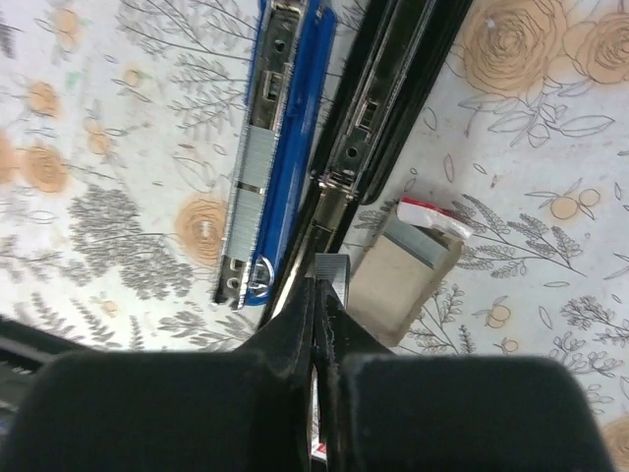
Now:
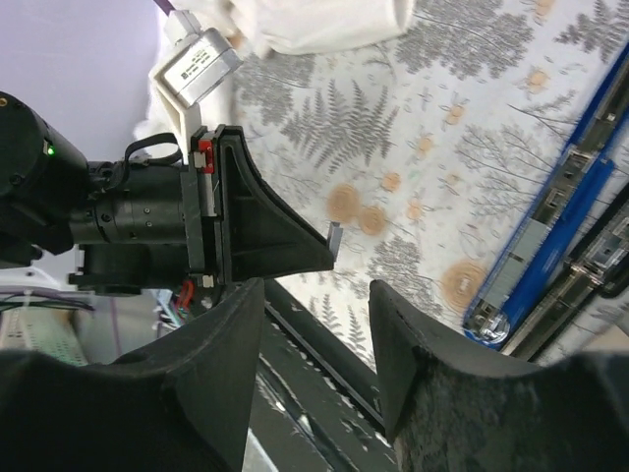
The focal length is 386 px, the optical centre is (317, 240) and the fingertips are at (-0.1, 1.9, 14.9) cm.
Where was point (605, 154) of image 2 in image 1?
[319, 2]
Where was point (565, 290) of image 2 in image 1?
[320, 213]
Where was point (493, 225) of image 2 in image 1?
[213, 138]
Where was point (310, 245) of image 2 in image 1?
out of view
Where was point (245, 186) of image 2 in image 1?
out of view
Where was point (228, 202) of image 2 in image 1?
out of view
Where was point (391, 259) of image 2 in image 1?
[99, 221]
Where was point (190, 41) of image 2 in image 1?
out of view
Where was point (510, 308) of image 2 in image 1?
[267, 247]
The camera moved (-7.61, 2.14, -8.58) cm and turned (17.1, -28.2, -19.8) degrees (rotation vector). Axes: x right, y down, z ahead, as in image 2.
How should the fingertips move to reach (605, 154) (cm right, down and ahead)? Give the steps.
Same point in image 1: (319, 2)
Lens distortion: small, but the parallax is too slight for a reliable depth
Depth ≈ 22.8 cm
Right of the camera ≈ 17.3 cm
Down from the camera ≈ -5.1 cm
From the fingertips = (right, down, depth) − fingertips = (17.3, -5.1, 22.8) − (-0.1, 1.9, 14.9) = (17.4, -7.0, 7.9) cm
Is that point where the fingertips would close? no
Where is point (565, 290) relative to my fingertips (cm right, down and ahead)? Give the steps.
Same point in image 1: (320, 213)
Lens distortion: small
With the camera's turn undone = (320, 213) rotated by (-17.1, 28.2, 19.8) degrees = (517, 375)
Disparity in y = 375 − 290 = 85 px
Pixels from centre = 375 − 240 = 135 px
Depth = (focal length × move down − pixels from centre × move ahead) ÷ disparity = (386 × 2.14 − 135 × (-8.58)) ÷ 85 = (826.04 − (-1158.3)) ÷ 85 = 1984.34 ÷ 85 = 23.3 cm
Right of the camera ≈ 15.1 cm
Down from the camera ≈ 3.1 cm
From the fingertips = (right, down, depth) − fingertips = (15.1, 3.1, 23.3) − (-0.1, 1.9, 14.9) = (15.2, 1.2, 8.4) cm
Is that point where the fingertips would close? no
